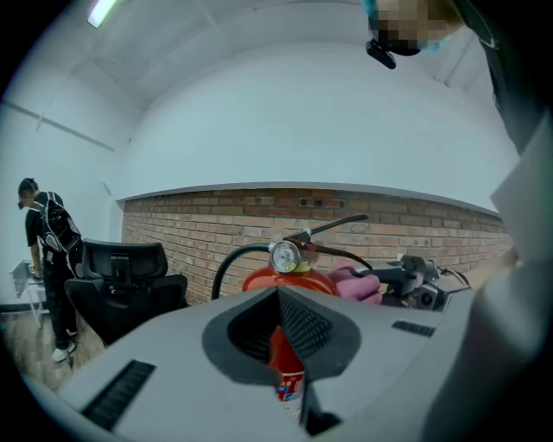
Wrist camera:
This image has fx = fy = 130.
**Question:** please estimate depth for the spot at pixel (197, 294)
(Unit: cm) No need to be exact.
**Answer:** approximately 75cm

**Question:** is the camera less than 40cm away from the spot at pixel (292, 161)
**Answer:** no

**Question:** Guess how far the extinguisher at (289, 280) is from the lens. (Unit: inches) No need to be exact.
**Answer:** approximately 6in

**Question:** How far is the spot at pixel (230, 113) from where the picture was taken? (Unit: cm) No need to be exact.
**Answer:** approximately 65cm

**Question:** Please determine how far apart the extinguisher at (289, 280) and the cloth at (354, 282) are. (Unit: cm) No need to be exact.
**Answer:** approximately 10cm

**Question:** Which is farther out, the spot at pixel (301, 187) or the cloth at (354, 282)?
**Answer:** the spot at pixel (301, 187)

